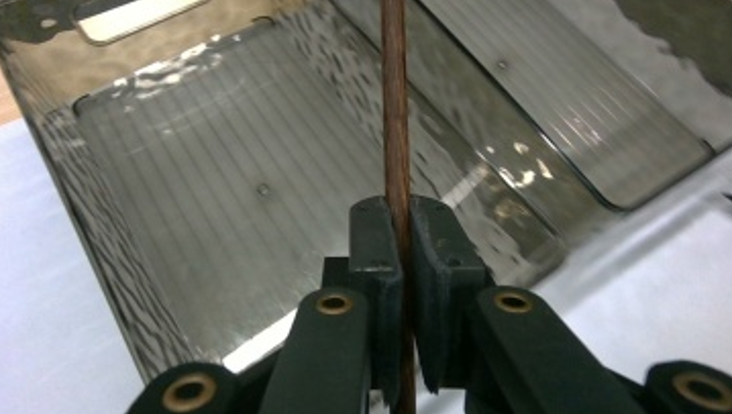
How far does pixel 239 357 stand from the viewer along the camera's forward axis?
0.712 feet

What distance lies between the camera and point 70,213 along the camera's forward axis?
0.17m

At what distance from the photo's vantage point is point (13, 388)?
20.8cm

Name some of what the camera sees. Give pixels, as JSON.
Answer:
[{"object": "chopstick", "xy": [394, 111]}]

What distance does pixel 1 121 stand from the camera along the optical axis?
275mm

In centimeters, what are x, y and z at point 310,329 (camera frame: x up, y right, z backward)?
(-1.8, -0.8, -6.6)

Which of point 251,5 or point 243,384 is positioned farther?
point 251,5

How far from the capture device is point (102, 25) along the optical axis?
0.868ft

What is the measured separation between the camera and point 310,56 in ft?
0.96

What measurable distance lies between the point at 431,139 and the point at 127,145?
186 mm

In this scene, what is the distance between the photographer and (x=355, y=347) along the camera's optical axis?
0.06m

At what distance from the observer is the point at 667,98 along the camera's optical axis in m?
0.29

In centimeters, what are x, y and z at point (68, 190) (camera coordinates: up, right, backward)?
(0.7, -12.3, -18.1)

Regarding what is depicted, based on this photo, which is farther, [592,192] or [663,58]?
[663,58]

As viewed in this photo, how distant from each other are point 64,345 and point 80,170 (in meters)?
0.09

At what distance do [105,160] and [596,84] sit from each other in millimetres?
323

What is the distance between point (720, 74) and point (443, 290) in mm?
280

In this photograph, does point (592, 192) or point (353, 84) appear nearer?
point (592, 192)
